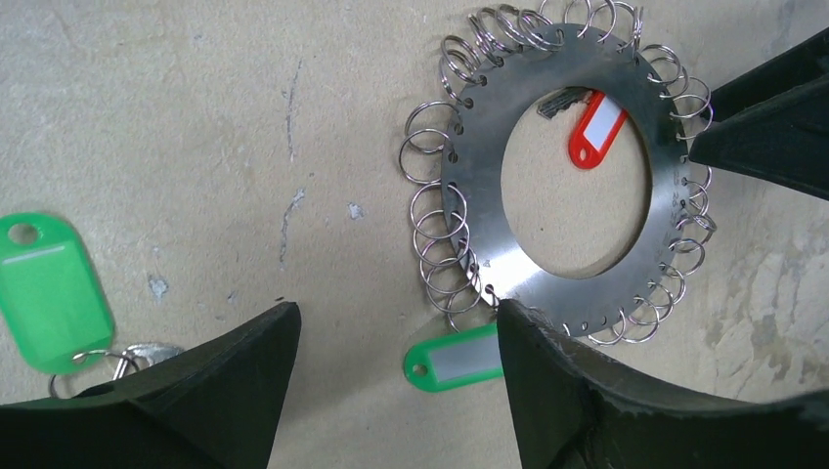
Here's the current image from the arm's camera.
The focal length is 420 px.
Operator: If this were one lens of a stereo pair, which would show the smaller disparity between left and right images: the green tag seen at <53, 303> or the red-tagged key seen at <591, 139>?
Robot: The red-tagged key
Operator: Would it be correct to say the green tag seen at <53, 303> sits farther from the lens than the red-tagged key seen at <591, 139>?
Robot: No
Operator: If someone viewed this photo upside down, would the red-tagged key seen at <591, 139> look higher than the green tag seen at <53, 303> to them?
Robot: No
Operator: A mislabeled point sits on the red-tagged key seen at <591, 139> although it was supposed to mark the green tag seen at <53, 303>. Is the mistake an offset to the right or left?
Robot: Right
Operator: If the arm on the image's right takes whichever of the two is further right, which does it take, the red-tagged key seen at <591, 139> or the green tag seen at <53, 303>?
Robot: The red-tagged key
